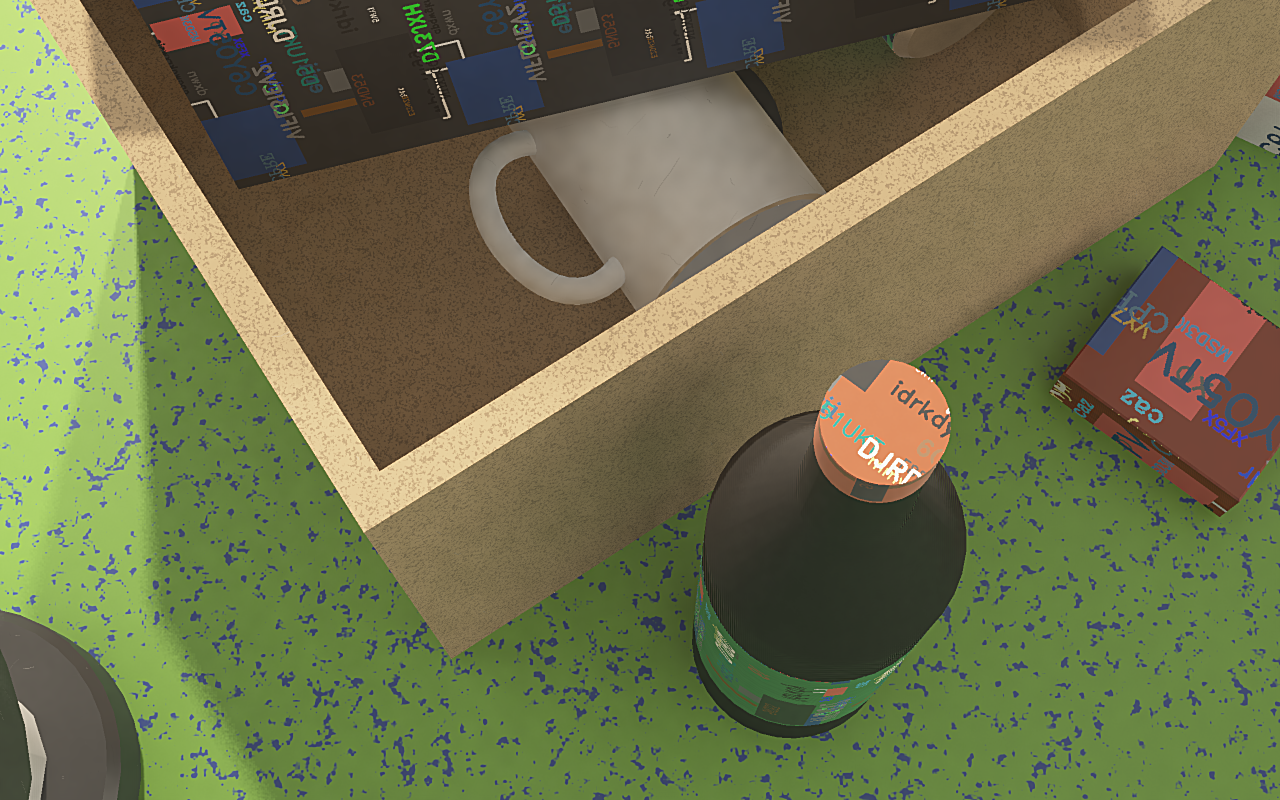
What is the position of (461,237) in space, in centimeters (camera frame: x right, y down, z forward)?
(-7.5, -6.8, 74.3)

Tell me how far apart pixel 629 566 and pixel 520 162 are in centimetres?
18.0

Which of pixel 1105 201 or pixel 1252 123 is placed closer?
pixel 1105 201

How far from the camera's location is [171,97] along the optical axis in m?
0.718

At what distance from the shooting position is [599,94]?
625 mm

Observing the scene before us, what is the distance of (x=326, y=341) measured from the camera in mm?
730

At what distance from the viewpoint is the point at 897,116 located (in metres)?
0.758

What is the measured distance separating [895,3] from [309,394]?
0.831ft

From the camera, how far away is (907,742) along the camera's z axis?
26.89 inches

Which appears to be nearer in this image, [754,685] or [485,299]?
[754,685]

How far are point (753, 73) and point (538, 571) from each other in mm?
232

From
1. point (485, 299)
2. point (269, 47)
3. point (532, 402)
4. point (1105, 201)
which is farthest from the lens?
point (485, 299)

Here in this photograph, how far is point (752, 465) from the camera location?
1.651 feet

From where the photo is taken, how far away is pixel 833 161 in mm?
752

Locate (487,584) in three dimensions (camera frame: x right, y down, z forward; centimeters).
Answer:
(-5.3, 6.5, 62.2)

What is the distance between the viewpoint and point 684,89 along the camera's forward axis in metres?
0.642

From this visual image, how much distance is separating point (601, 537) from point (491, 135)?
194 mm
